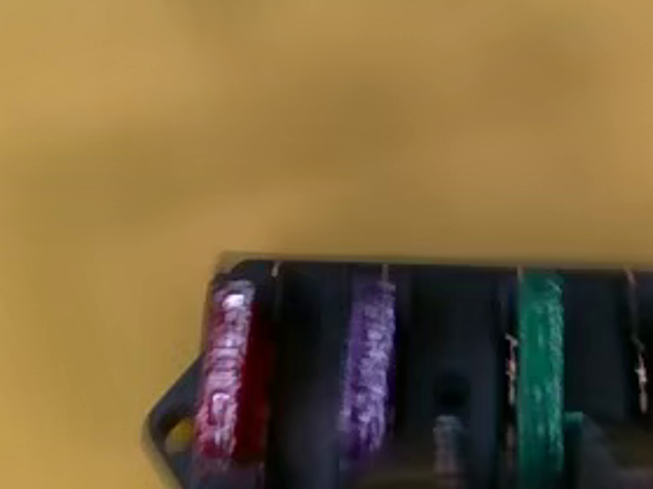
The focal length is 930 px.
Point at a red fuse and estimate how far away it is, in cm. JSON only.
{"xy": [237, 352], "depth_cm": 11.1}
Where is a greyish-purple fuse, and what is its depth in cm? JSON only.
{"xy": [373, 295], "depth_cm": 11.5}
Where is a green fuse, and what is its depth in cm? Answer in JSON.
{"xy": [539, 288], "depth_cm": 11.4}
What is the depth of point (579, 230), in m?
0.138
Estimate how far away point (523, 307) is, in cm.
11.3
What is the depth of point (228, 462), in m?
0.112
